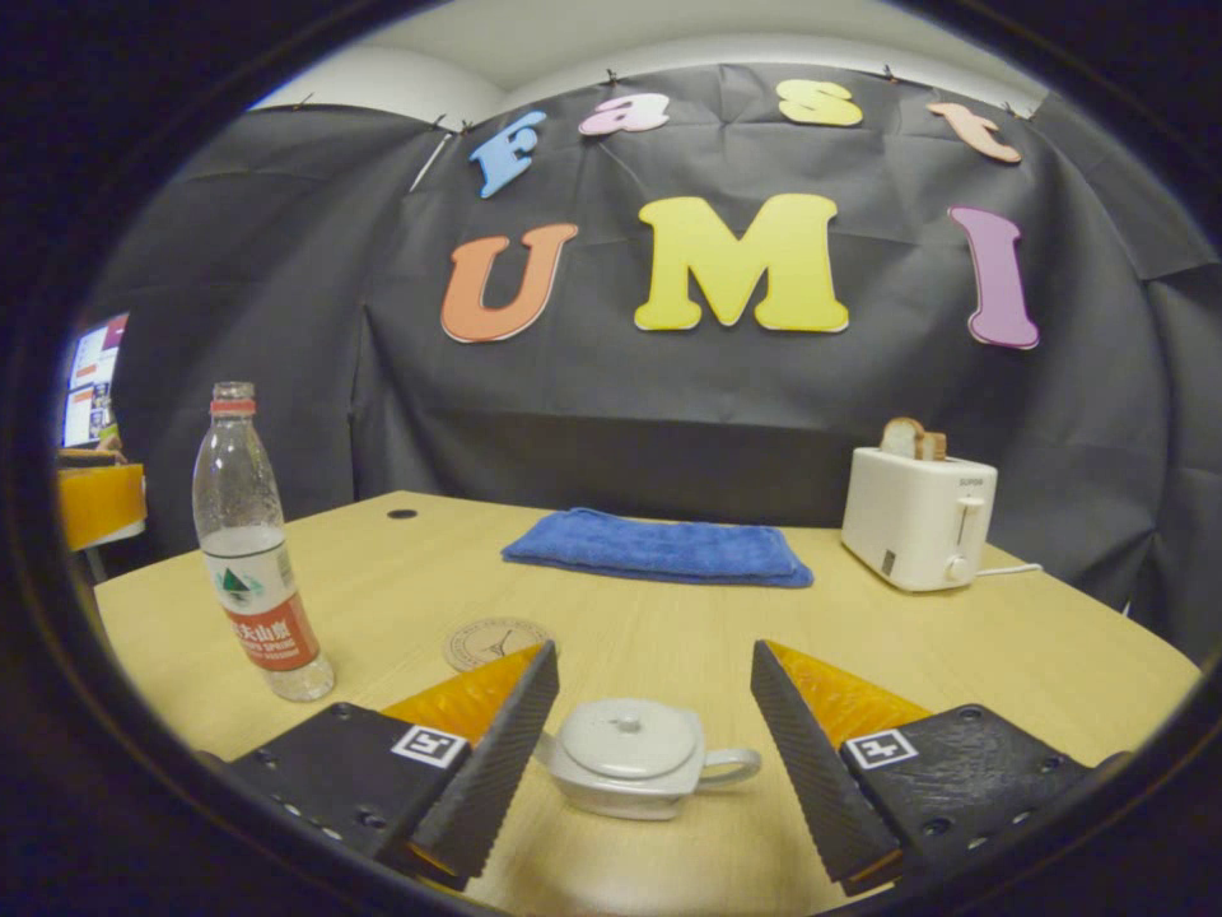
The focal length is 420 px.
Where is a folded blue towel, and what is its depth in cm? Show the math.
Pixel: (658, 548)
Edges: (524, 535), (803, 563)
Size in pixels = sqrt((803 - 524)**2 + (563 - 535)**2) = 280 px
Actual size ~ 33.3 cm
Distance = focal length * actual size / size in pixels = 420 * 33.3 / 280 = 49.9 cm
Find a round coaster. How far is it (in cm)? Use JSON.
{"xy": [494, 641], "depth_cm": 29.4}
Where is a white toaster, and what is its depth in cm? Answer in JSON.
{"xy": [919, 516], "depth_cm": 38.5}
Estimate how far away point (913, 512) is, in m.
0.393
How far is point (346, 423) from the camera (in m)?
0.739
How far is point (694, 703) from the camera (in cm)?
23.7
